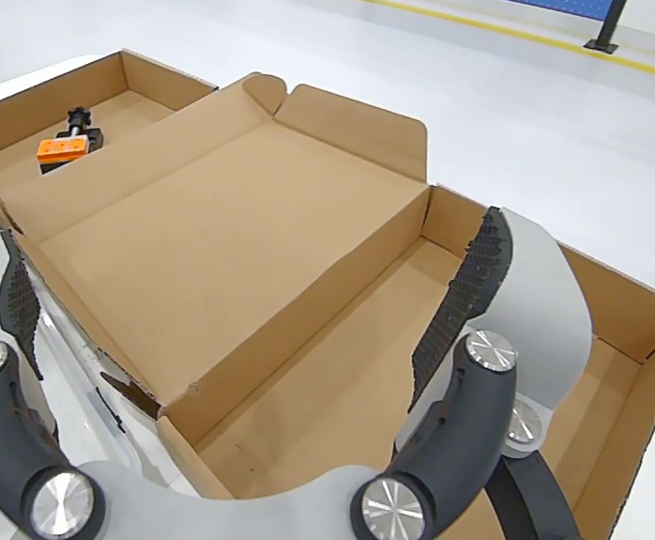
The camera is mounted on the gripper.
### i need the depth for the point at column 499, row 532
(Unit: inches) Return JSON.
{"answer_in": 12.7}

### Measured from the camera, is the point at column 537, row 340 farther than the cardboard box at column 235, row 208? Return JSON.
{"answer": false}

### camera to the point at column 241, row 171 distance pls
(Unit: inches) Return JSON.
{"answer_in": 17.9}

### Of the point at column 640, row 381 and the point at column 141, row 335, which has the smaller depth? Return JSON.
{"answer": "point at column 141, row 335"}

